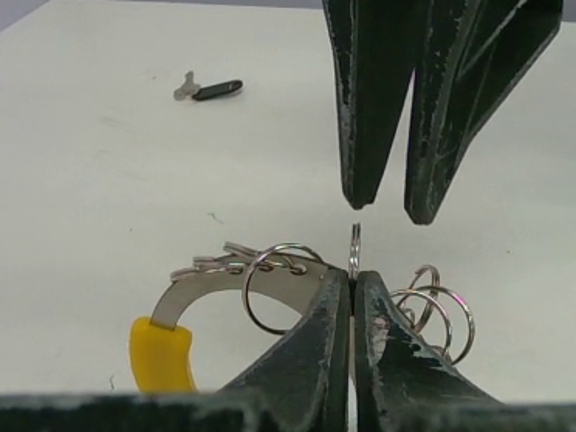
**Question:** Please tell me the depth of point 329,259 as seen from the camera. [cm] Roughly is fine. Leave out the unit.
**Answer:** 39

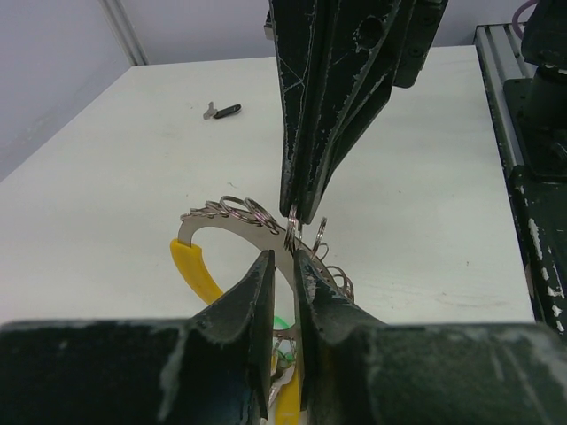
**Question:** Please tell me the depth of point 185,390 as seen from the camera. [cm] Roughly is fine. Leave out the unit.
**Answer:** 3

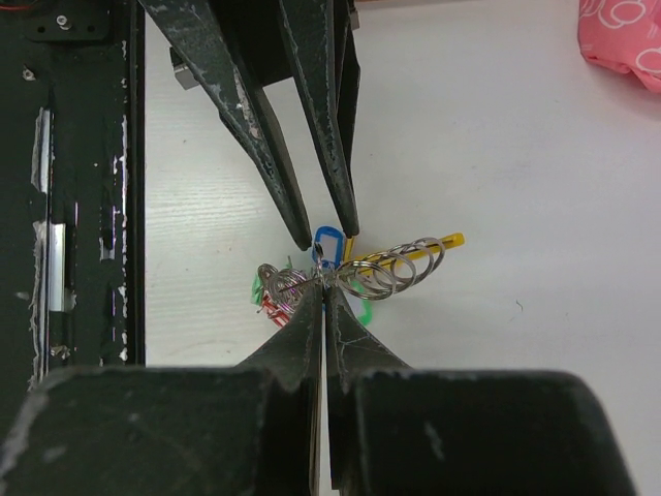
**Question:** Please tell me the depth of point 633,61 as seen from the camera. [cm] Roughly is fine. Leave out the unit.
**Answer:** 33

